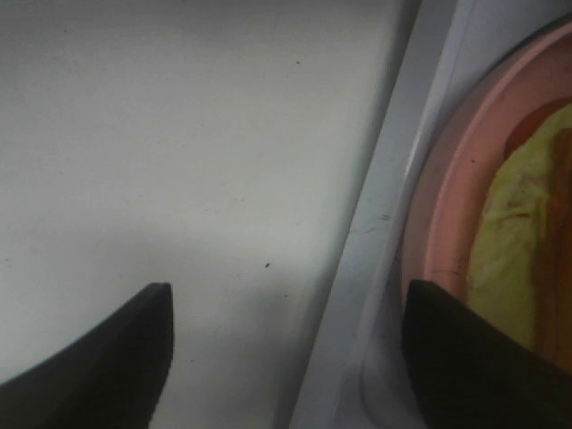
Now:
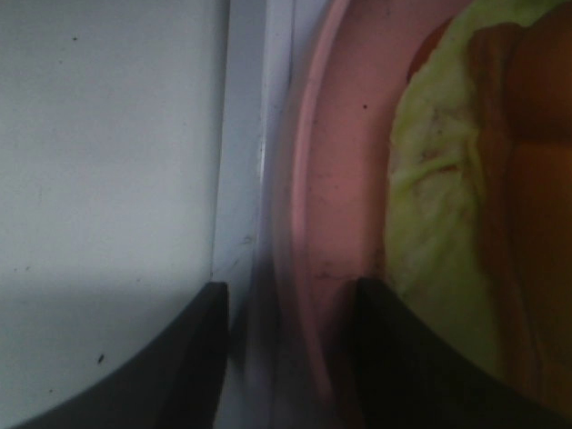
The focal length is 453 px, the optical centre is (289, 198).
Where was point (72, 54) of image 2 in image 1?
[293, 86]
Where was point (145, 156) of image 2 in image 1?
[318, 157]
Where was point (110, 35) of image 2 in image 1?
[317, 76]
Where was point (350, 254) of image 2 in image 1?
[443, 253]
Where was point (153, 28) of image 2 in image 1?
[342, 74]
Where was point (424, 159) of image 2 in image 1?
[508, 207]
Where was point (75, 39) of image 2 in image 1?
[296, 76]
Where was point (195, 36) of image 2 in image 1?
[367, 83]
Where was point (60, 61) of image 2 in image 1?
[286, 89]
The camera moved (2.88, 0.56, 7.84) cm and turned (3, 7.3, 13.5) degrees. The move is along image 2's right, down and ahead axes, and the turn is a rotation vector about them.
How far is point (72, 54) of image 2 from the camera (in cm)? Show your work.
Match in image 1: (293, 86)
Lens distortion: small
Corrected for the turn = (293, 86) rotated by (-3, -7.3, -13.5) degrees = (212, 119)
Parallax in x = 212 - 72 = 140 px
Pixels from centre = 212 - 289 = -77 px
Depth = (focal length × move right - pixels from centre × move ahead) / parallax = (453 × 2.88 - (-77) × 7.84) / 140 = (1304.64 - (-603.68)) / 140 = 1908.32 / 140 = 13.6 cm
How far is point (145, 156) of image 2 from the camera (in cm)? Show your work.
Match in image 1: (318, 157)
Lens distortion: small
Corrected for the turn = (318, 157) rotated by (-3, -7.3, -13.5) degrees = (253, 182)
Parallax in x = 253 - 145 = 108 px
Pixels from centre = 253 - 289 = -36 px
Depth = (focal length × move right - pixels from centre × move ahead) / parallax = (453 × 2.88 - (-36) × 7.84) / 108 = (1304.64 - (-282.24)) / 108 = 1586.88 / 108 = 14.7 cm
